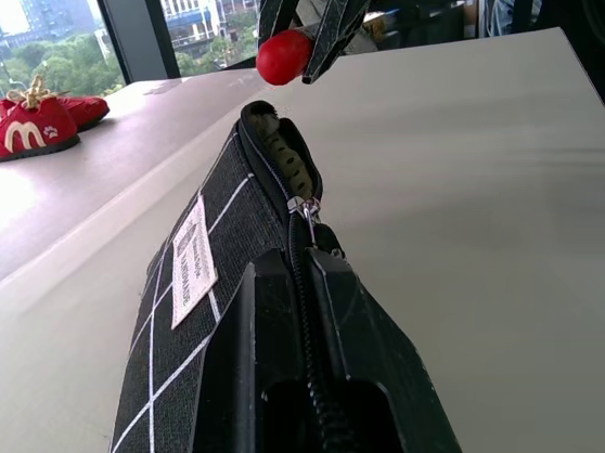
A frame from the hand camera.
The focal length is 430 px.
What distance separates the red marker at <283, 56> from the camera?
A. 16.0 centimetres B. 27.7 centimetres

A

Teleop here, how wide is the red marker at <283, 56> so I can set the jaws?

2.2 centimetres

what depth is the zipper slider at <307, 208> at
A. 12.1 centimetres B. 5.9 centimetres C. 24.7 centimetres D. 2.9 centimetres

A

